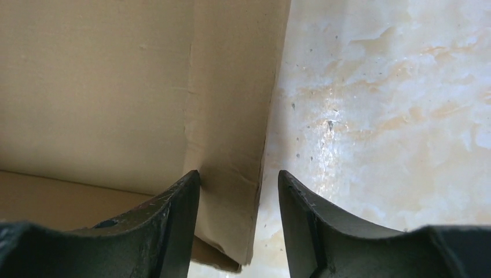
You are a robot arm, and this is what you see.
From the wrist camera view, is the paper box located at (138,78) on the gripper's left side? -> yes
How far ahead of the fingertips, along the gripper's axis, is the paper box located at (138,78)? -> approx. 75 millimetres
